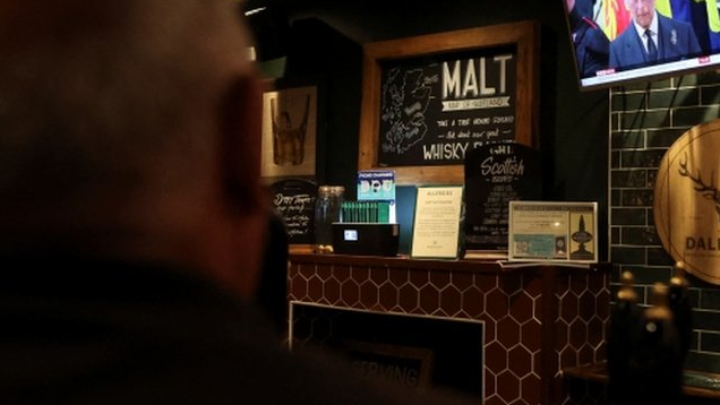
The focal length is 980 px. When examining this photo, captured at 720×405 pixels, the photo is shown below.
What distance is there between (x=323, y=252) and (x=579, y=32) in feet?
6.30

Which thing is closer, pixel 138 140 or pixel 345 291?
pixel 138 140

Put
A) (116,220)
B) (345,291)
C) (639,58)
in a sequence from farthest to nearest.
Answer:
1. (345,291)
2. (639,58)
3. (116,220)

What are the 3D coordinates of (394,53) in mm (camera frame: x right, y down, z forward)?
(199, -856, 5614)

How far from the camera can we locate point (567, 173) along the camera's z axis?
4.85 metres

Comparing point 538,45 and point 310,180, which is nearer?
point 538,45

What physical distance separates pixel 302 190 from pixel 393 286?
133 cm

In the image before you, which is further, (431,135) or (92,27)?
(431,135)

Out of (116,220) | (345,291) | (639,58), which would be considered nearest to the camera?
(116,220)

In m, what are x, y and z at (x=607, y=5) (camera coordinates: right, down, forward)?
(1.10, -0.88, 4.30)

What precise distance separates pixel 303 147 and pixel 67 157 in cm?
550

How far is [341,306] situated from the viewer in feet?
17.1

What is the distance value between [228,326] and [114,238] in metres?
0.09

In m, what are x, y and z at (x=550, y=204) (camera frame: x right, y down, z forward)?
(0.88, 0.01, 4.47)

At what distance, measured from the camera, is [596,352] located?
452cm

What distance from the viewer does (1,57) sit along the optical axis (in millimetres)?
624

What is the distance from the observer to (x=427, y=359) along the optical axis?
5.20 meters

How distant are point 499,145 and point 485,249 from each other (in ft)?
1.74

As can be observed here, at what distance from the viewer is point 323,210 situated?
18.5 ft

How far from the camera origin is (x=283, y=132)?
20.5ft

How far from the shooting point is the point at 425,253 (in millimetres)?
5000

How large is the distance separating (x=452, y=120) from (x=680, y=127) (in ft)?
4.54

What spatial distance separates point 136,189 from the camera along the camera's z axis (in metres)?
0.64
